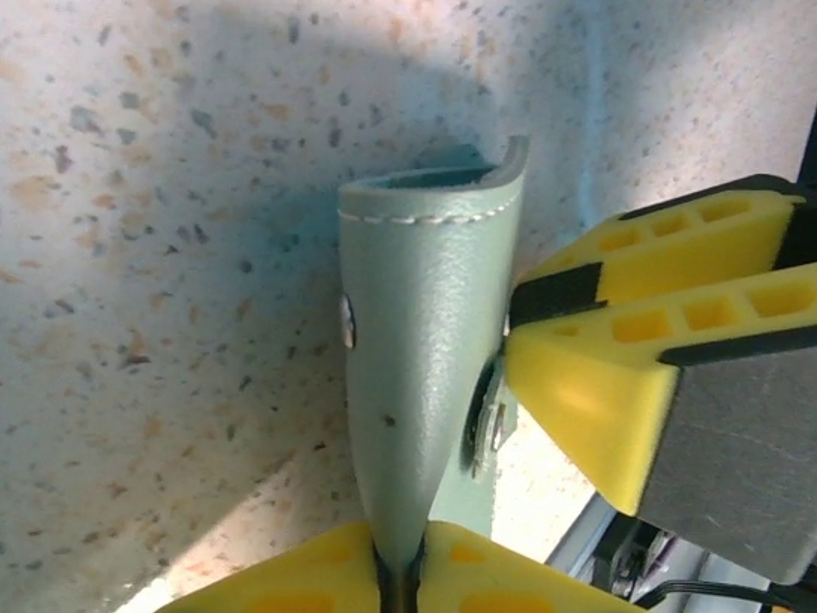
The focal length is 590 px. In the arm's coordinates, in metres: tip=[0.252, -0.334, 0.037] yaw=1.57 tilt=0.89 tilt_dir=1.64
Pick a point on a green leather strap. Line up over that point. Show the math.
Green leather strap: at (429, 236)
Going straight down, the gripper lands at: (289, 487)
Offset right in the image ≈ 0.002 m
Offset up in the image ≈ 0.052 m
Image right, in the arm's axes = (cos(yaw), sin(yaw)) = (cos(1.57), sin(1.57)) = (0.001, 1.000)
Image up, in the arm's axes = (-sin(yaw), cos(yaw)) = (-1.000, 0.001)
Move = offset right · image right + offset up · image up = 0.002 · (0.001, 1.000) + 0.052 · (-1.000, 0.001) = (-0.052, 0.002) m
Target = tip + move = (0.252, -0.334) + (-0.052, 0.002) = (0.200, -0.332) m
Distance to move = √((-0.052)² + 0.002²) = 0.052 m
Lined up to begin with (within 0.02 m)? 0.052 ≥ 0.02, so no
